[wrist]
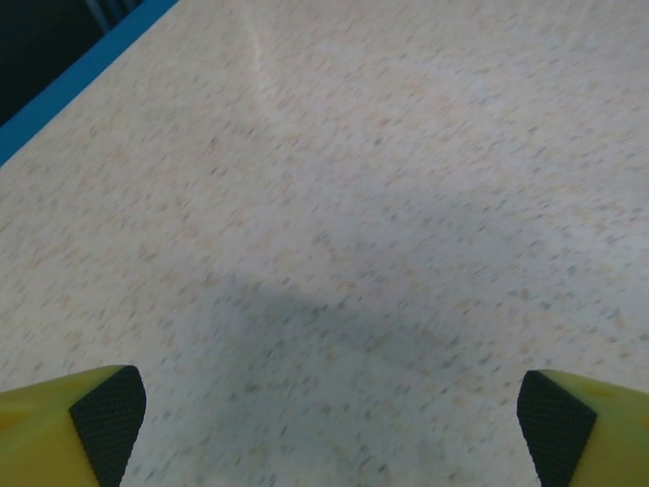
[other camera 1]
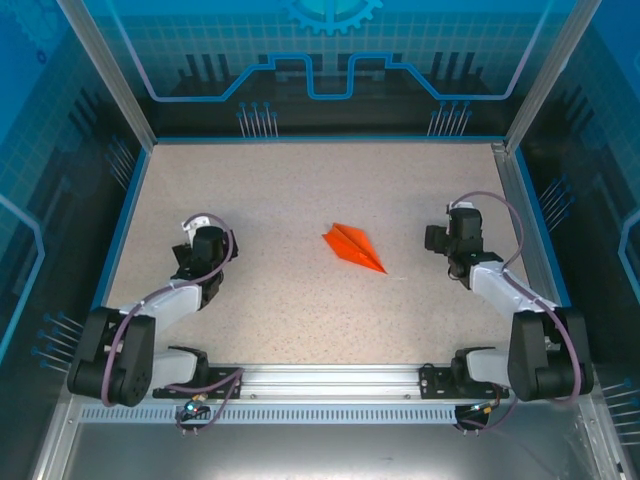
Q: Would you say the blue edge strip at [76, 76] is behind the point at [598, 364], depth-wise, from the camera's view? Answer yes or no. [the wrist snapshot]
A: Yes.
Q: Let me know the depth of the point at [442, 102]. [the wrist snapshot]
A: 26.0 centimeters.
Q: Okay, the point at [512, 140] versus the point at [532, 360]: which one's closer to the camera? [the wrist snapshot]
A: The point at [532, 360].
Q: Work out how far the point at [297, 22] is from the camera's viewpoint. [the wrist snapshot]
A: 32.3 centimeters.
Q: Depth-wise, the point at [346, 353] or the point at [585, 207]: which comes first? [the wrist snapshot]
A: The point at [346, 353].
